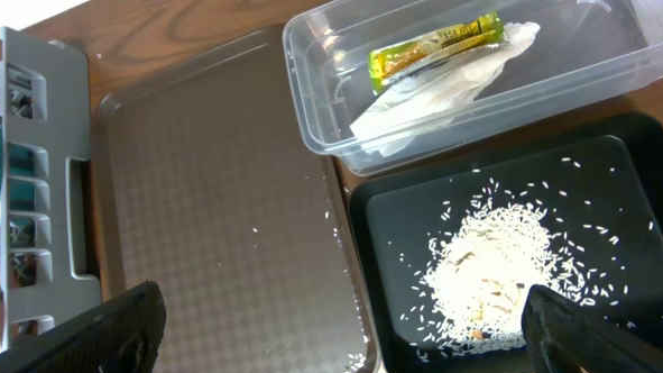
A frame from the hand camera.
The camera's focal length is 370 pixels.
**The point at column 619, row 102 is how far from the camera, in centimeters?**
It's 32.8 cm away.

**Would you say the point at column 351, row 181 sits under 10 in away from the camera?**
no

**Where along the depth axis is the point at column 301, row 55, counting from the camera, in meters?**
0.329 m from the camera.

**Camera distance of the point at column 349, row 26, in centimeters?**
It's about 37.7 cm away.

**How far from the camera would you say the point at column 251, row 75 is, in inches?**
17.2 in or so.

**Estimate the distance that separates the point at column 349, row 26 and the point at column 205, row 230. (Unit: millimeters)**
About 276 mm apart.

